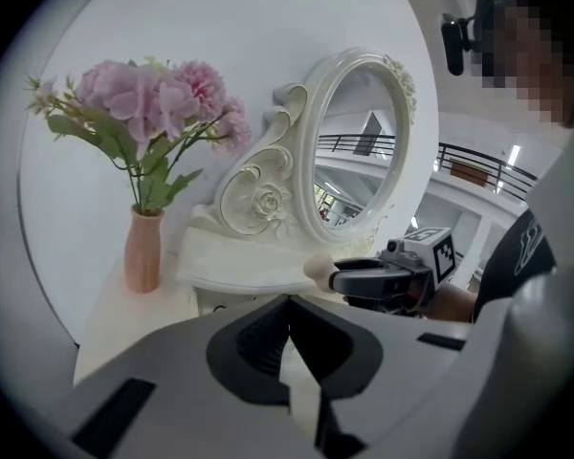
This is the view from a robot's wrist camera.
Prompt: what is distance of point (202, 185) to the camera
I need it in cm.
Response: around 23.3 cm

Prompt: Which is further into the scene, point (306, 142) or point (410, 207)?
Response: point (410, 207)

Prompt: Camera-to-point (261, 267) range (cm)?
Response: around 24.7 cm

